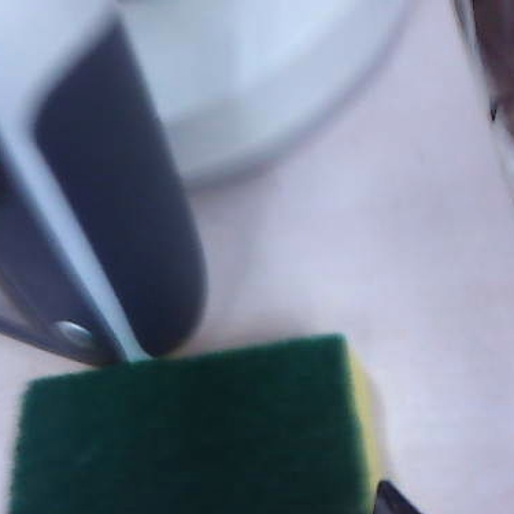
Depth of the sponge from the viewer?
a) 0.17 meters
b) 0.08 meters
a) 0.17 meters
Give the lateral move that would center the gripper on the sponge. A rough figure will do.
Right: 0.02 meters.
